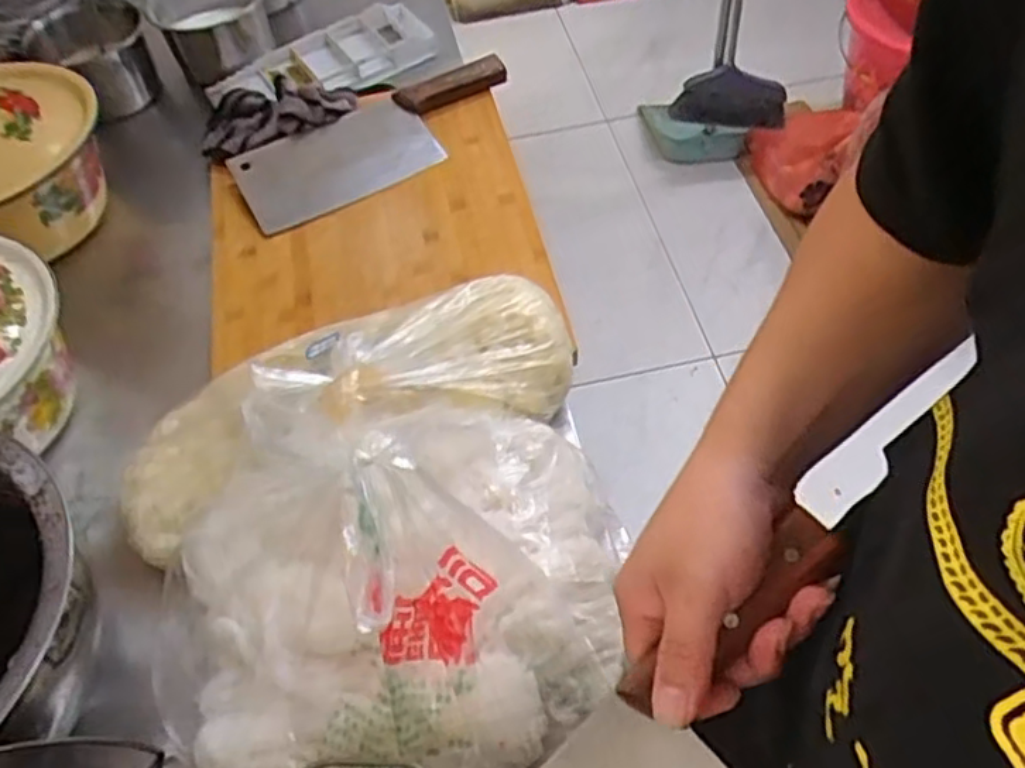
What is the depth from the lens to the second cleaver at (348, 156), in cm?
83.6
